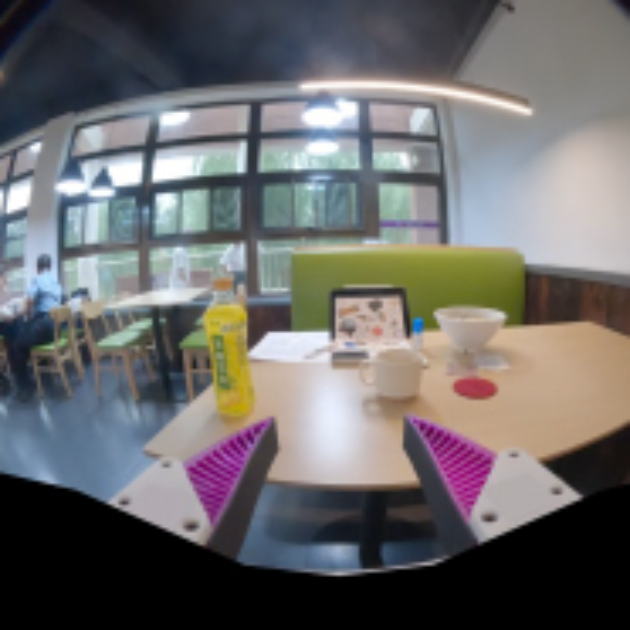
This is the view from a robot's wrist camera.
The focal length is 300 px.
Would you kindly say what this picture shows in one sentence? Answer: It shows a gripper in front of a wooden table holding drinks, a bowl and other items in a bright room with big windows.
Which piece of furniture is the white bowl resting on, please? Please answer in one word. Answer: Table
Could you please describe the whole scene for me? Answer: A two-fingered gripper with purple ribbed insides faces a pale wooden table in a casual dining area with large windows. On the table are a yellow bottle, a white mug, a white bowl, a red disc, some papers and an upright dark-framed object with colourful pictures on it. A green padded seat is behind the table, and people are sitting at another table on the left.
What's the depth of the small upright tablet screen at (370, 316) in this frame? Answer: 92 cm
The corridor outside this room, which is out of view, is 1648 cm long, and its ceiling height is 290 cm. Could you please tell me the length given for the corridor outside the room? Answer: The corridor is given as 1648 cm long.
